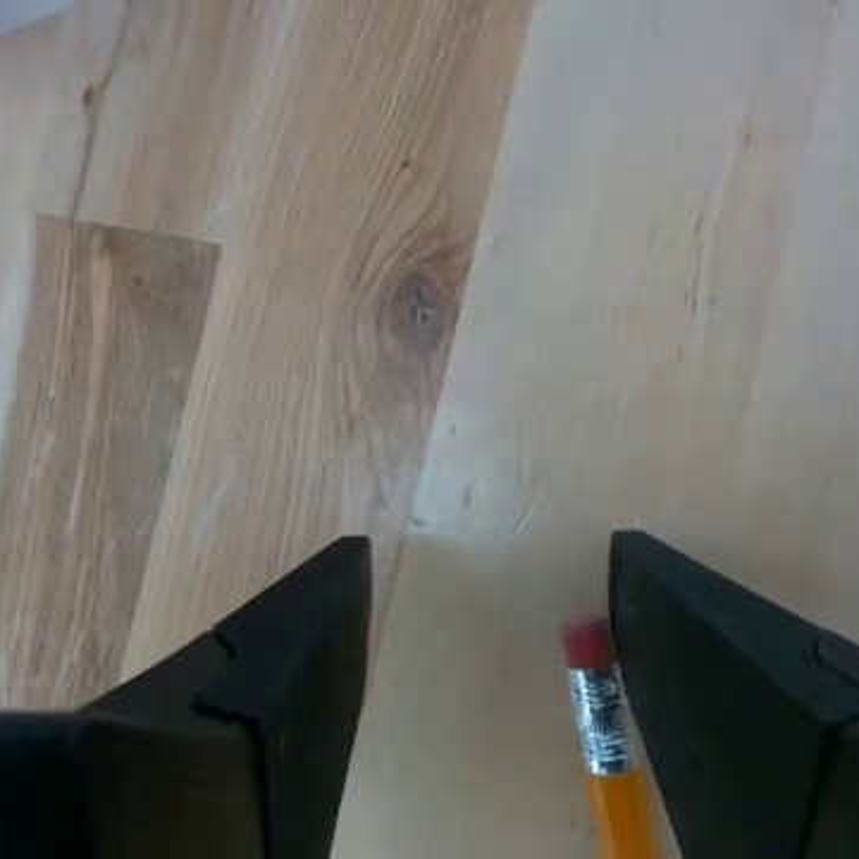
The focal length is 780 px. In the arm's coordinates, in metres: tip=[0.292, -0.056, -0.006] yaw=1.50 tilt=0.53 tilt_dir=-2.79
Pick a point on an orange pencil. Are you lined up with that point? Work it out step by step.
Orange pencil: pixel (616, 783)
Where the gripper would land: (501, 571)
Error right in the picture ~ 0.016 m
Error up in the picture ~ -0.029 m
Picture right, in the arm's axes = (cos(yaw), sin(yaw)) = (cos(1.50), sin(1.50)) = (0.071, 0.997)
Picture up, in the arm's axes = (-sin(yaw), cos(yaw)) = (-0.997, 0.071)
Move = error right * picture right + error up * picture up = 0.016 * (0.071, 0.997) + (-0.029) * (-0.997, 0.071) = (0.030, 0.014) m
Target = tip + move = (0.292, -0.056) + (0.030, 0.014) = (0.322, -0.042) m
Length of the move = sqrt(0.030**2 + 0.014**2) = 0.033 m
Lined up (within 0.02 m)? 0.033 >= 0.02, so no
